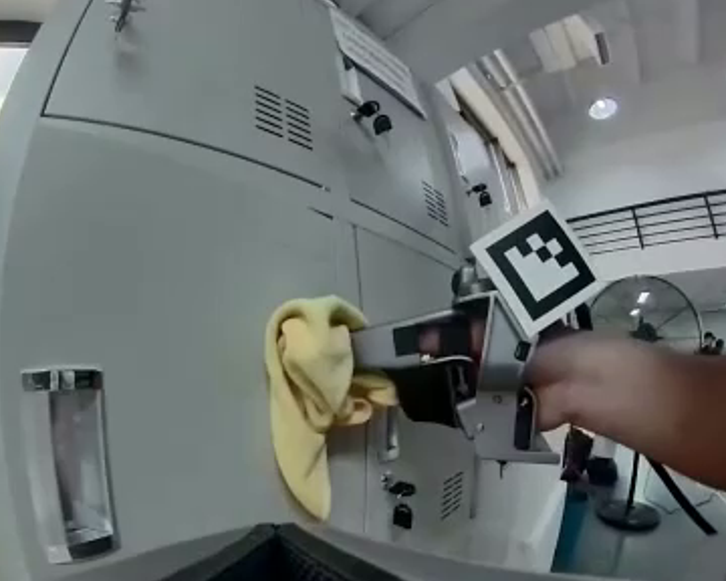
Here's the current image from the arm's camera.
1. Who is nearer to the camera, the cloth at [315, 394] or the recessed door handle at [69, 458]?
the recessed door handle
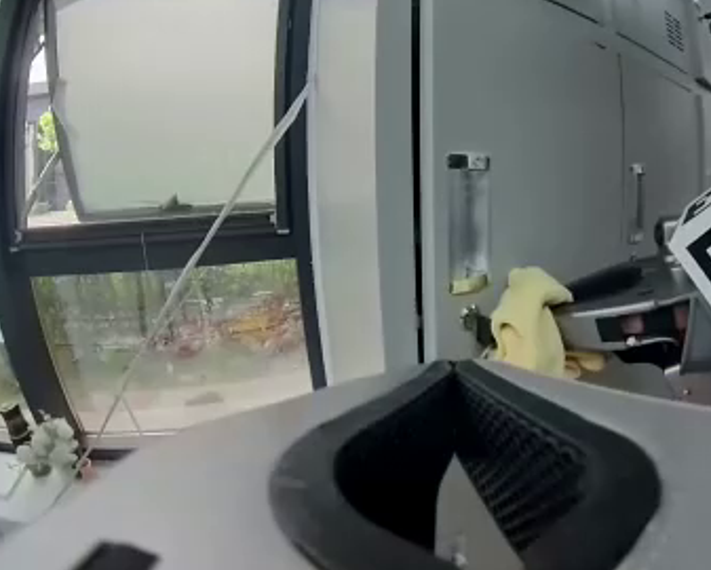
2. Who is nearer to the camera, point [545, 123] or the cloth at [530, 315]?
the cloth at [530, 315]
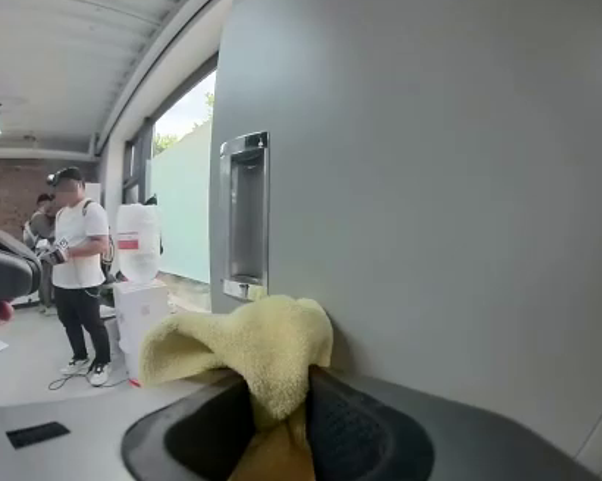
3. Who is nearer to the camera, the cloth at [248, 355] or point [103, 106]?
the cloth at [248, 355]
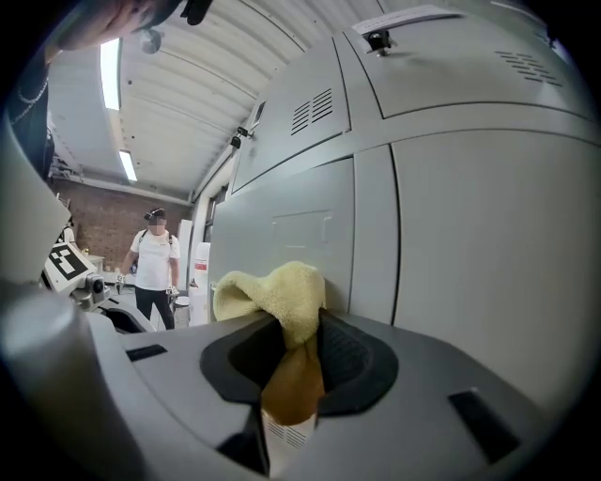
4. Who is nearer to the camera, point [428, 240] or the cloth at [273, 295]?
point [428, 240]
